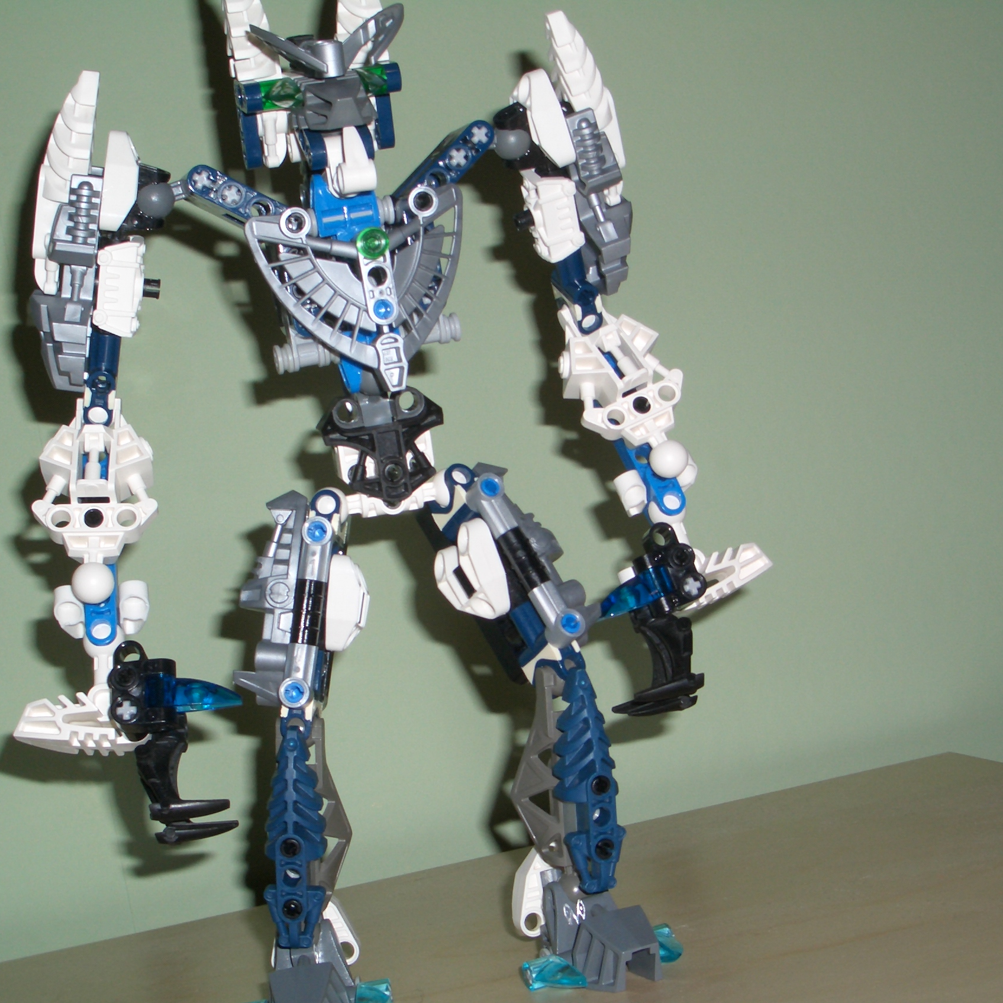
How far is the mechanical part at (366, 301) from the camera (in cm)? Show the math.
Edge pixels: (245, 233), (461, 233)
Actual size ~ 5.2 cm
Apparent size = 461 - 245 = 216 px
Focal length ~ 1930 px
Depth = focal length * actual size / apparent size = 1930 * 5.2 / 216 = 46.5 cm
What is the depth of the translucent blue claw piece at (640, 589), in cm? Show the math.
Edge pixels: (599, 616), (671, 581)
Actual size ~ 2.0 cm
Apparent size = sqrt((671 - 599)**2 + (616 - 581)**2) = 80 px
Depth = focal length * actual size / apparent size = 1930 * 2.0 / 80 = 48.2 cm
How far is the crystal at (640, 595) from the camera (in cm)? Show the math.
Edge pixels: (600, 616), (670, 581)
Actual size ~ 2.0 cm
Apparent size = sqrt((670 - 600)**2 + (616 - 581)**2) = 78 px
Depth = focal length * actual size / apparent size = 1930 * 2.0 / 78 = 49.5 cm
